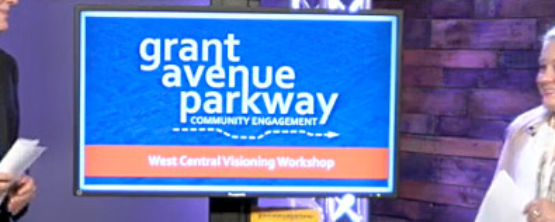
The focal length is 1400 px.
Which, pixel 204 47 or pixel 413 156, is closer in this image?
pixel 204 47

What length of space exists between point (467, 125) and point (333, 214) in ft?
3.54

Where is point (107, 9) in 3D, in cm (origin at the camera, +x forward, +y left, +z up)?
(285, 35, 21)

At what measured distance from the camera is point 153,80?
9.43 feet

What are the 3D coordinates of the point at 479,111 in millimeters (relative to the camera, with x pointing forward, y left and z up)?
(6247, -902, -3)

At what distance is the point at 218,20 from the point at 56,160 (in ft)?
11.5

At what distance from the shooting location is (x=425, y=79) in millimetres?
6480

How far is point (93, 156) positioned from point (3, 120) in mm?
645

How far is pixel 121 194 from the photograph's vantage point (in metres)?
2.93

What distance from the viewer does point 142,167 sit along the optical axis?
2.88m

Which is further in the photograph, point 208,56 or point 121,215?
point 121,215

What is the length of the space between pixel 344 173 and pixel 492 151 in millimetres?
3383

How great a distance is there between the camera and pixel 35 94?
243 inches

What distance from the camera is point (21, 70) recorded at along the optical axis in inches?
241

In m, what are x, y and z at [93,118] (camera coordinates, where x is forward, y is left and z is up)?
(2.87, 0.38, -0.02)

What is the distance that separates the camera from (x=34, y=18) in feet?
20.1

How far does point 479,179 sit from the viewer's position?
625 cm

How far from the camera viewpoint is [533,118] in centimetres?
345

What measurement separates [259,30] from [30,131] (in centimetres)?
346

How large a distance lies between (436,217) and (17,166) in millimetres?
3481
